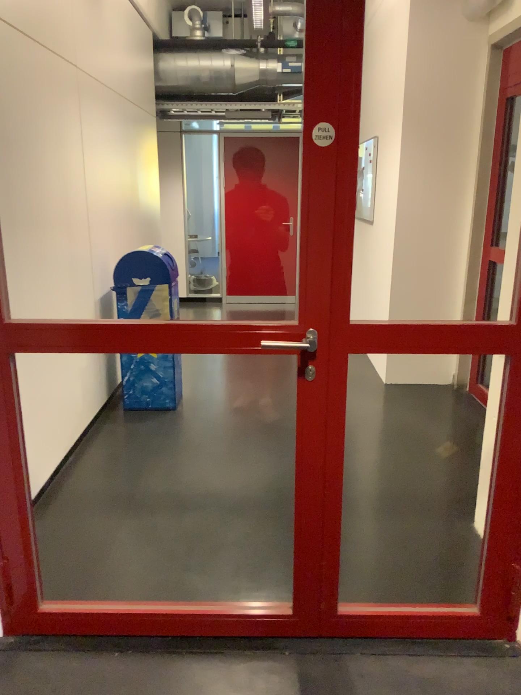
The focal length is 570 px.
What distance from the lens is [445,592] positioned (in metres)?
2.16

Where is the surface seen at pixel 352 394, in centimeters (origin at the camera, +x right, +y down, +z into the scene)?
(67, 35, 421)

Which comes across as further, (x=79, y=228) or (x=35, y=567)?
(x=79, y=228)

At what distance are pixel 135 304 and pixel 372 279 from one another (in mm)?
1744

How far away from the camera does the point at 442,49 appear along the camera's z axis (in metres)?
3.92

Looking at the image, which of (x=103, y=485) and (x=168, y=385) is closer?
(x=103, y=485)

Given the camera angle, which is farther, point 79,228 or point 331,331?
point 79,228

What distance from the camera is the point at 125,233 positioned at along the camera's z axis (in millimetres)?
4488

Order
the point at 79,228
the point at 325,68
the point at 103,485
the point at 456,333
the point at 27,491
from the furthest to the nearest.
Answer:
the point at 79,228, the point at 103,485, the point at 27,491, the point at 456,333, the point at 325,68

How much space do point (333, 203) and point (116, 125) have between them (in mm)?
3162

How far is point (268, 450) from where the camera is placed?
134 inches

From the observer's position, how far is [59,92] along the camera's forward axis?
302 cm

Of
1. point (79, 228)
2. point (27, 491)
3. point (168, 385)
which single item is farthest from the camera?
point (168, 385)

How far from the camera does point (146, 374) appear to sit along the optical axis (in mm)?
3969

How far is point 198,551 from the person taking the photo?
7.96 ft

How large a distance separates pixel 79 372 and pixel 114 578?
60.0 inches

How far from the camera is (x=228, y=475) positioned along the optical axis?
310 centimetres

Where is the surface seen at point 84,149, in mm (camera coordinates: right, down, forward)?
(-1059, -1170, 3426)

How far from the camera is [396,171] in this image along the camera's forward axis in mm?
4113

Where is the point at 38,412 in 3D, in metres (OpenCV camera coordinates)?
(-1.11, 0.33, 2.85)

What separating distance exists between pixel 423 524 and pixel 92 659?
1508 millimetres

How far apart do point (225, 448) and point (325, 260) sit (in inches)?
80.3

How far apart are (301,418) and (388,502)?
1295mm
